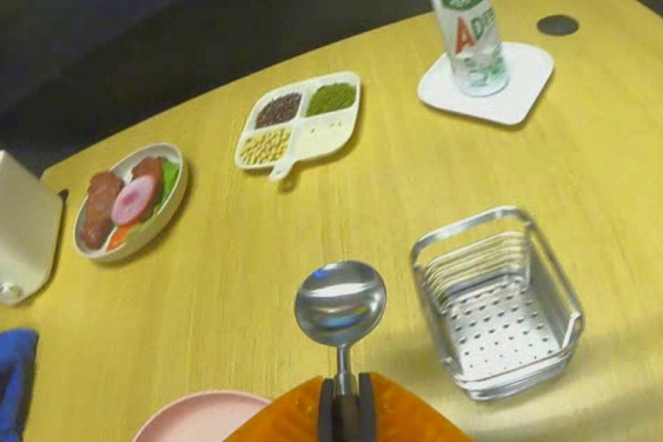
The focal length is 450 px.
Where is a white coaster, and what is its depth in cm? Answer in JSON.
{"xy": [510, 101], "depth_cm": 42.1}
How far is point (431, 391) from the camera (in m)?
0.262
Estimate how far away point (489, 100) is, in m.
0.436
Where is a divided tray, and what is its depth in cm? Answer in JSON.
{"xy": [300, 120], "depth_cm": 52.2}
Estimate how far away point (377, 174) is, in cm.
43.5
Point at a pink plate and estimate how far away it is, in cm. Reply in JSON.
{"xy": [187, 434], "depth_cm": 28.8}
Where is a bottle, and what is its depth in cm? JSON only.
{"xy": [464, 17], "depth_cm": 37.4}
